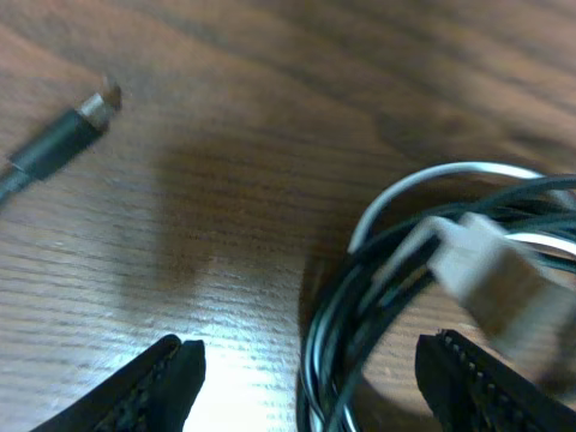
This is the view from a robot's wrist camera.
Please compute the straight-line distance between the spot at pixel [161, 94] and the spot at pixel [78, 132]. Use m. -> 0.024
The spot at pixel [274, 192] from the spot at pixel [282, 184], distance, in m? -> 0.004
Do you see a black plug anywhere? -> Yes.
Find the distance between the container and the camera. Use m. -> No container visible.
